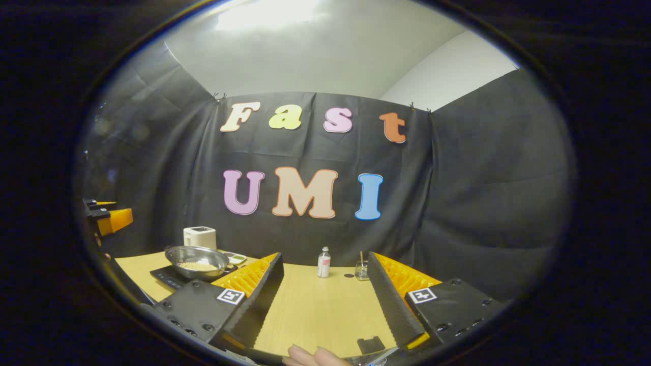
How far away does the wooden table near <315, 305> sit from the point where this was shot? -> Maybe 452 millimetres.
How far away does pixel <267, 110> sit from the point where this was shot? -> Maybe 1019 millimetres.
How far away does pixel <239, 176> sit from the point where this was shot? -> Maybe 920 millimetres.
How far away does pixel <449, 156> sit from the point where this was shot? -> Maybe 784 millimetres.
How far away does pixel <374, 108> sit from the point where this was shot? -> Maybe 1049 millimetres.
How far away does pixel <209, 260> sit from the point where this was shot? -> Maybe 498 millimetres.
